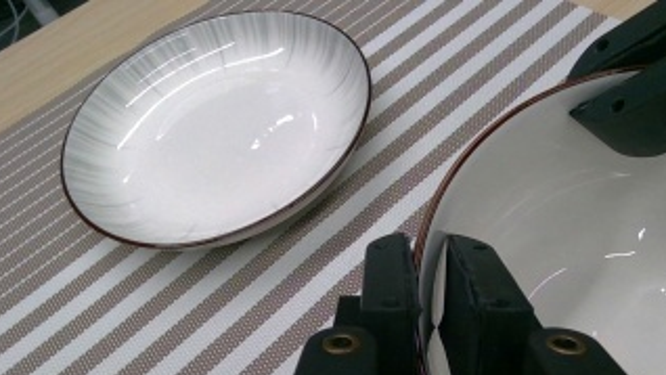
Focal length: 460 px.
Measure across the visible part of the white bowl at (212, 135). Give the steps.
Actual span ≈ 17.6 cm
Edge pixels: (72, 204), (362, 59)
Apparent span = √((362 - 72)² + (204 - 59)²) = 324 px
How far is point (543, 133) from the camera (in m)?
0.10
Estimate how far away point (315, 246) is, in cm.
24.2
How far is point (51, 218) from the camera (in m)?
0.28
